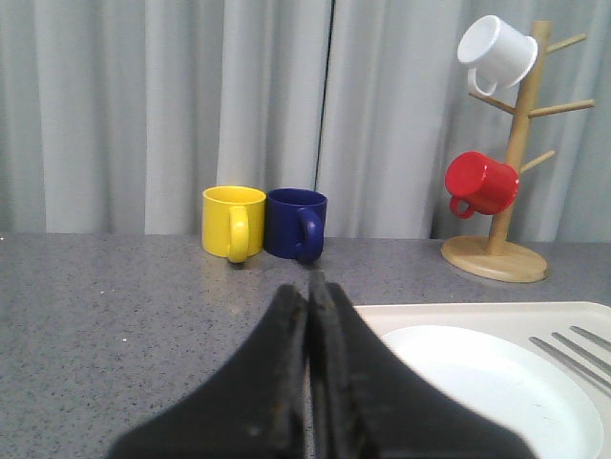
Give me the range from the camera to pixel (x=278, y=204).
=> Somewhere near 640 mm.
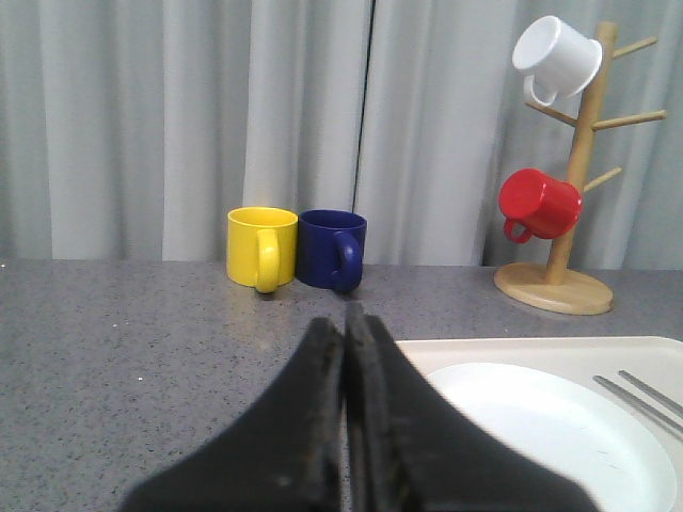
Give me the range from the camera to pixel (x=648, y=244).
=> Somewhere near 843 mm.
